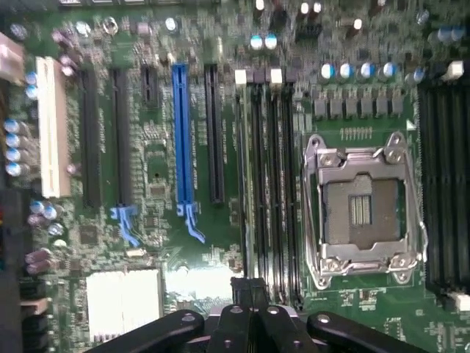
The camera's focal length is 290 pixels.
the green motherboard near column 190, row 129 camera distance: 8 inches
